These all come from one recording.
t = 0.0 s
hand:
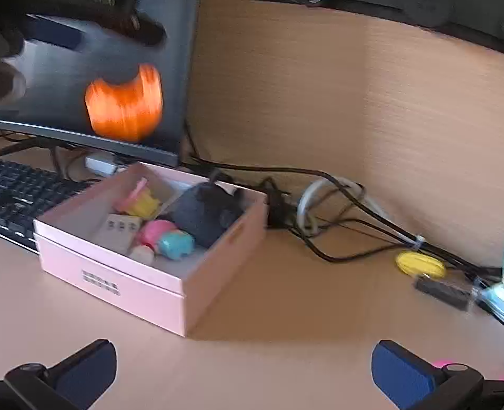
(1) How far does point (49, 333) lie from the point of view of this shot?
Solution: 32.4 cm
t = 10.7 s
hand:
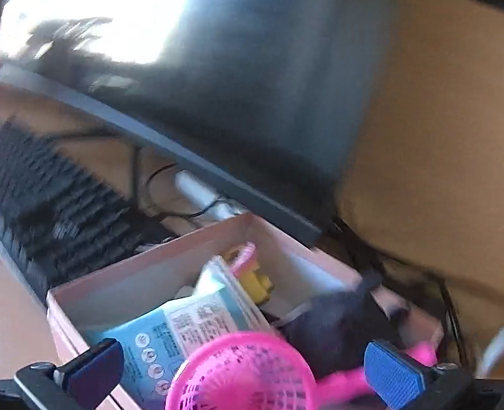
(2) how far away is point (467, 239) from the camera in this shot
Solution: 33.1 cm
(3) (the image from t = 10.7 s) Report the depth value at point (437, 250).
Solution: 35.3 cm
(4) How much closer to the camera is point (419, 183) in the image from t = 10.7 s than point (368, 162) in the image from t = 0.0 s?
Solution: 15.0 cm
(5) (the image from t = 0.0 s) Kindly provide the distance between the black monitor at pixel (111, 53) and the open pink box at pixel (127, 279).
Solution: 31.2 cm
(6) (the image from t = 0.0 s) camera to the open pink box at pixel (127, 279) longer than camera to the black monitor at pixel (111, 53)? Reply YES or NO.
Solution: NO
